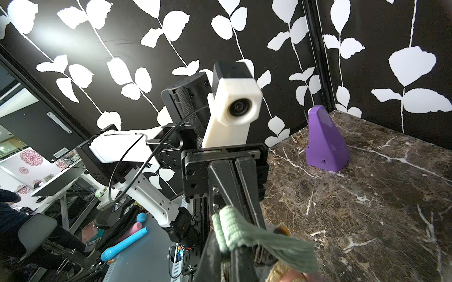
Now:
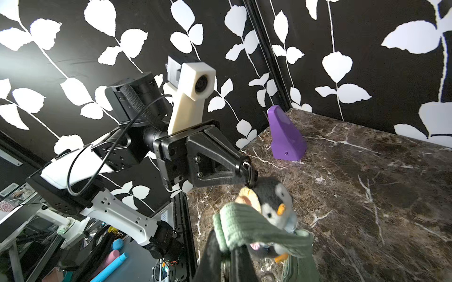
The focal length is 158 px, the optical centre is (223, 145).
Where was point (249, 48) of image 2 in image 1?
[295, 37]
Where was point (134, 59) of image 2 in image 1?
[173, 42]
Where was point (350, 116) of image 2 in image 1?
[415, 130]
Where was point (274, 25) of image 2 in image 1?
[331, 10]
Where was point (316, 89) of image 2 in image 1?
[372, 91]
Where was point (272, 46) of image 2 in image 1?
[324, 36]
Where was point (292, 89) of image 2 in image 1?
[340, 88]
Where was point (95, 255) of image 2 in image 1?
[122, 223]
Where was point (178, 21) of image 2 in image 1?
[222, 4]
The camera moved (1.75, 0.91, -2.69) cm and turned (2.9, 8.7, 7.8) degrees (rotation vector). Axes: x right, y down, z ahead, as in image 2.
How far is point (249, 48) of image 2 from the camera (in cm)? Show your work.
Match in image 1: (295, 37)
Lens distortion: small, but non-square pixels can throw off triangulation
Estimated depth ≈ 72.1 cm
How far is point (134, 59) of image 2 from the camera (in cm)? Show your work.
Match in image 1: (173, 42)
Lens distortion: small, but non-square pixels can throw off triangulation
Estimated depth ≈ 60.6 cm
